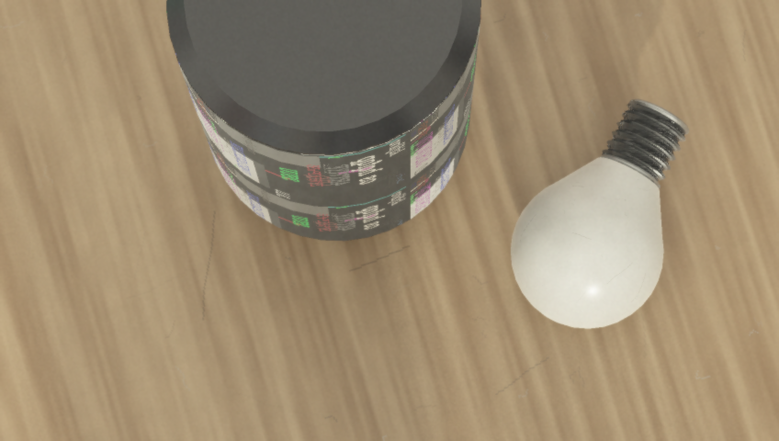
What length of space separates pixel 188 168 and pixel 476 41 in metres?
0.134

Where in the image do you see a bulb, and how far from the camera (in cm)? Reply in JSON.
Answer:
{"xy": [600, 226], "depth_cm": 64.7}

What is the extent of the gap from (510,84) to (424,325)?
0.065m

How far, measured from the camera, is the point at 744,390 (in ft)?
2.220

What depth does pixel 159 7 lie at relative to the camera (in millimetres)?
694

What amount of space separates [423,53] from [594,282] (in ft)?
0.338

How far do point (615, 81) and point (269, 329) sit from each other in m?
0.107

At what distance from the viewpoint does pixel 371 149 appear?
57.0 centimetres

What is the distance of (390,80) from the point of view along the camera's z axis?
56.5 cm

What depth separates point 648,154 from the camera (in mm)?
661

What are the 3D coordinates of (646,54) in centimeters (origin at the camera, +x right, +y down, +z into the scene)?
(6.5, -4.2, 69.1)

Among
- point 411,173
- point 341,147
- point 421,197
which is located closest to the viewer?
point 341,147

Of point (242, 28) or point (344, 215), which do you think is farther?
point (344, 215)

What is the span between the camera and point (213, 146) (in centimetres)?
63.5

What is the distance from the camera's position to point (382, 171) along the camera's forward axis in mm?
598

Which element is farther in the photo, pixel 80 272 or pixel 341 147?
pixel 80 272

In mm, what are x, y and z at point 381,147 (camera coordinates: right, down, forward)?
(-2, -15, 571)

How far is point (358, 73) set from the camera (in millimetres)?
566
